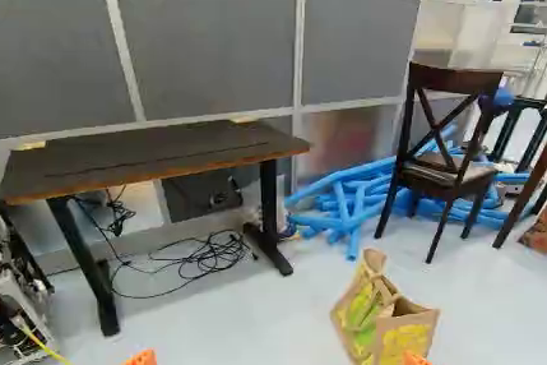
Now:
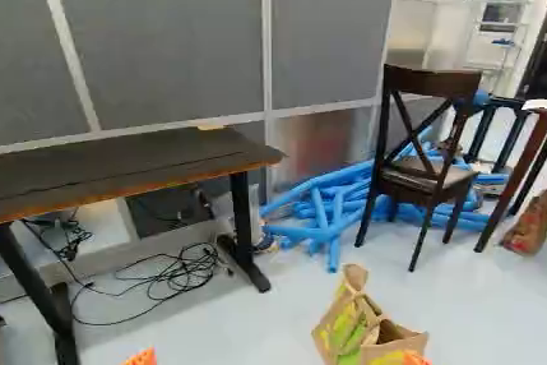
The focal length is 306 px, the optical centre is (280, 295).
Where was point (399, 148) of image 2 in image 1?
[421, 143]
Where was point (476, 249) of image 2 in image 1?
[494, 245]
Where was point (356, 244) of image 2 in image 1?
[375, 235]
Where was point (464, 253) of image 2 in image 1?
[482, 248]
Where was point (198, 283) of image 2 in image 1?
[225, 266]
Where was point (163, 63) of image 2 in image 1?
[204, 60]
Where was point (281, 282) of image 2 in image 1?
[302, 267]
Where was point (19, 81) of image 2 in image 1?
[78, 73]
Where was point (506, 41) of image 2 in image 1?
[538, 43]
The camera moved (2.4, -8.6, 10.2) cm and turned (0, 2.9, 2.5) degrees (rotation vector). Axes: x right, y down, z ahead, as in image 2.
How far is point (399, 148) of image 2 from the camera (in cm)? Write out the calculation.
Same point in image 1: (421, 143)
Lens distortion: small
Without the rotation = (421, 143) rotated by (0, -2.9, -2.5) degrees = (396, 141)
Parallax in y = 141 - 148 = -7 px, too small to triangulate
Estimated depth ≈ 140.3 cm
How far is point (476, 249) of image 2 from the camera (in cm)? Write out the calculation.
Same point in image 1: (494, 245)
Lens distortion: small
Without the rotation = (494, 245) rotated by (0, -2.9, -2.5) degrees = (469, 238)
Parallax in y = 238 - 249 = -11 px
Pixels from centre = 238 - 295 = -57 px
Depth = (focal length · move down - pixels from centre · move ahead) / parallax = (306 · (-8.6) - (-57) · 10.2) / (-11) = (-2631.6 - (-581.4)) / (-11) = -2050.2 / (-11) = 186.4 cm
